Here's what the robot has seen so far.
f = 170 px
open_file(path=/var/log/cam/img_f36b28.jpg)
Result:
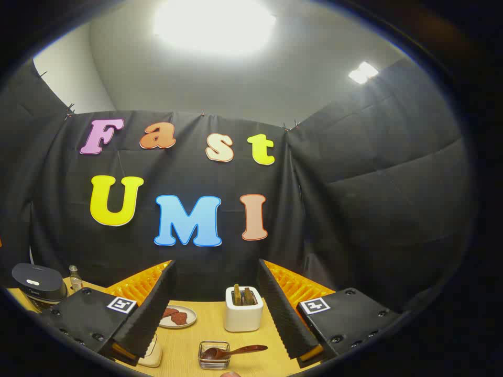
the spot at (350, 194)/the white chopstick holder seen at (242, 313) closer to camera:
the white chopstick holder seen at (242, 313)
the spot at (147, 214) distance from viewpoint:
792 mm
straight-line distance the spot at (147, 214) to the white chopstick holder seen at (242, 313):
745 mm
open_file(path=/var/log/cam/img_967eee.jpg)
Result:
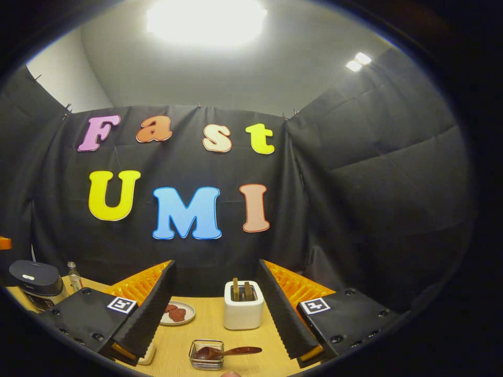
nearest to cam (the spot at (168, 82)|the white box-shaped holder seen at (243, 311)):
the white box-shaped holder seen at (243, 311)
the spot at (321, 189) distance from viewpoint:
1015 mm
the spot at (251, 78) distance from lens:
2047 mm
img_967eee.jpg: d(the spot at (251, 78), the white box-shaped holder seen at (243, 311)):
2849 mm
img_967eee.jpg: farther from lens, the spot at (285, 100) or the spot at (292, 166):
the spot at (285, 100)
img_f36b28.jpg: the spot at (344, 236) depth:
811 mm
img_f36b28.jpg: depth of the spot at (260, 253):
978 mm
